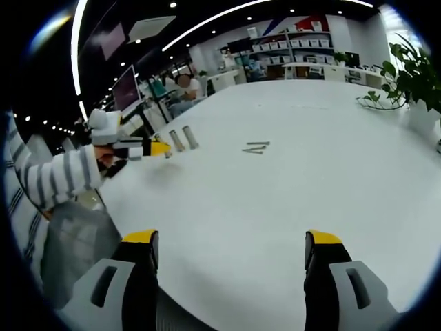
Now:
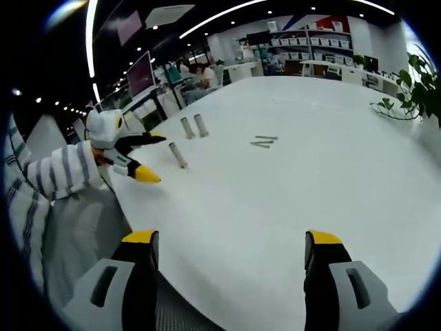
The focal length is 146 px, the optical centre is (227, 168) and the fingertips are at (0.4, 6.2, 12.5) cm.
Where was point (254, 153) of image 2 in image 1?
[246, 160]
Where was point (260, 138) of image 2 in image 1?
[252, 145]
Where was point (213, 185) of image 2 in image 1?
[208, 196]
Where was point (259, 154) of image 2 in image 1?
[252, 161]
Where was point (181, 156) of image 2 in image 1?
[172, 169]
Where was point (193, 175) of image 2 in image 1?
[187, 186]
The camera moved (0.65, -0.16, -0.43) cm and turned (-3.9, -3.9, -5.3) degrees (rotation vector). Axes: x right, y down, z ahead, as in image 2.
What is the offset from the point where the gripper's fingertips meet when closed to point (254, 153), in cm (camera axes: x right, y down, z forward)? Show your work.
In image 1: (246, 160)
Lens distortion: small
Without the rotation = (246, 160) rotated by (3.9, 3.9, 5.3) degrees = (257, 152)
Shift in x = 257 - 254 = 3 px, too small to triangulate
Depth: about 28.7 cm
Right of the camera = (x - centre x) * depth / focal length = (254 - 227) * 28.7 / 146 = 5.3 cm
Down from the camera = (y - centre y) * depth / focal length = (153 - 168) * 28.7 / 146 = -2.9 cm
Offset = (right, down, depth) - fingertips = (5.3, -2.9, 28.7) - (0.4, 6.2, 12.5) = (4.9, -9.1, 16.2) cm
Between the fingers? no
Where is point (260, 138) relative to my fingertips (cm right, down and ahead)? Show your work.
In image 1: (252, 145)
Lens distortion: small
Without the rotation = (252, 145) rotated by (3.9, 3.9, 5.3) degrees = (265, 137)
Shift in x = 265 - 260 = 5 px, too small to triangulate
Depth: about 32.0 cm
Right of the camera: about 7.4 cm
Down from the camera: about -6.7 cm
Offset = (right, down, depth) - fingertips = (7.4, -6.7, 32.0) - (0.4, 6.2, 12.5) = (7.0, -12.9, 19.5) cm
Between the fingers? no
